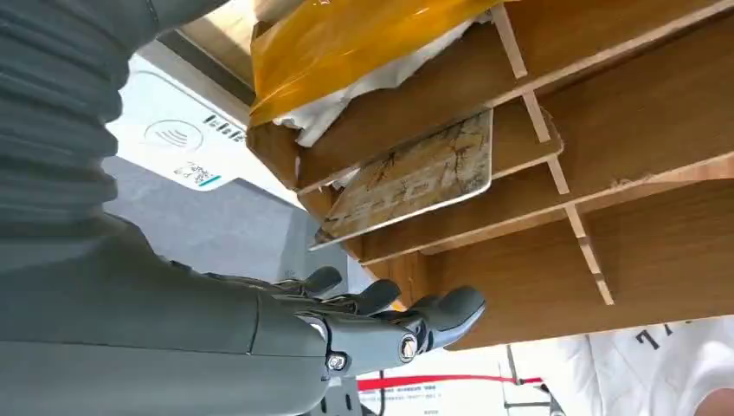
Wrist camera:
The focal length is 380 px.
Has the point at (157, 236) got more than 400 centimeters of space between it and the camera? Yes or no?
no
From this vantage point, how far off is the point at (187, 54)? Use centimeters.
about 18.0 centimeters
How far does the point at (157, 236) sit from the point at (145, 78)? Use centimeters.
about 228.3 centimeters
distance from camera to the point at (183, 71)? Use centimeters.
about 17.7 centimeters
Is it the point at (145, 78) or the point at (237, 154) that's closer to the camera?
the point at (145, 78)
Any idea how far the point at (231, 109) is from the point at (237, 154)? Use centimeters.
about 3.4 centimeters
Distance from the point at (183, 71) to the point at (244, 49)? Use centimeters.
about 3.4 centimeters
